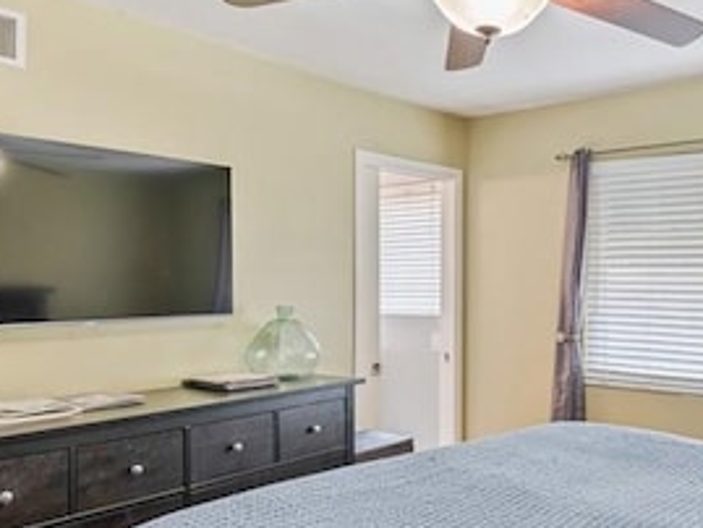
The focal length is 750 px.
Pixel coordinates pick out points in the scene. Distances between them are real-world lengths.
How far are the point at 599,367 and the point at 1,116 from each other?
2889mm

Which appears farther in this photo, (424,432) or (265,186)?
(424,432)

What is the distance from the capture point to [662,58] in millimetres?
3255

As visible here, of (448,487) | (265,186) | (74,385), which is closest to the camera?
(448,487)

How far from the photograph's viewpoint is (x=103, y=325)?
10.5ft

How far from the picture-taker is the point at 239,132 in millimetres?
3651

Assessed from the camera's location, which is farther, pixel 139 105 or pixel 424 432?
pixel 424 432

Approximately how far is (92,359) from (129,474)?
612 mm

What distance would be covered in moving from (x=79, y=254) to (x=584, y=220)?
239 centimetres

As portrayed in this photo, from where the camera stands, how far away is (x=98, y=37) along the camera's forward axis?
3236 millimetres

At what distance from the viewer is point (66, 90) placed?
3166 mm

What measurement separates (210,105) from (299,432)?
1.48 m

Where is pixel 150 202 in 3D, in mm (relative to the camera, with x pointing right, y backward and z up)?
(-756, -3269, 232)

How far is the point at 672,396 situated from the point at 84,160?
112 inches

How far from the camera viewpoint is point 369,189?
4184 mm

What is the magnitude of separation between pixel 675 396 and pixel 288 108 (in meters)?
2.41

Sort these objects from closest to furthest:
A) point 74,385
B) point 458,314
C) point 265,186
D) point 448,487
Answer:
1. point 448,487
2. point 74,385
3. point 265,186
4. point 458,314

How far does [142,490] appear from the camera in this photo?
2759 mm

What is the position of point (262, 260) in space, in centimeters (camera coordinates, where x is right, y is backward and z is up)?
(-38, -370, 1)

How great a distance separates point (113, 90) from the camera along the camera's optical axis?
10.8 feet

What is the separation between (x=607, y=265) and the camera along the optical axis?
388 centimetres

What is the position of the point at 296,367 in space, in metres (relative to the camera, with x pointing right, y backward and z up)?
(-0.22, -3.56, -0.48)
